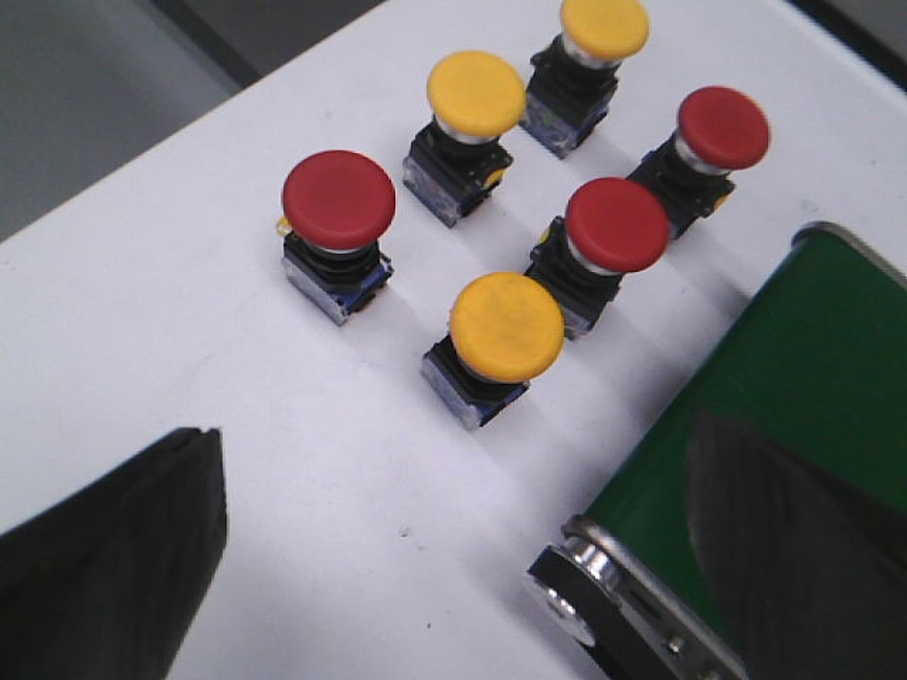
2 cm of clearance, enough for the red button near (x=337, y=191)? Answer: No
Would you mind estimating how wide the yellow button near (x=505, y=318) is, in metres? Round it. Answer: 0.04 m
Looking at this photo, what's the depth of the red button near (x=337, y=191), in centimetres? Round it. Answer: 24 cm
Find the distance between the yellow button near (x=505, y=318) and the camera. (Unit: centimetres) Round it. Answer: 23 cm
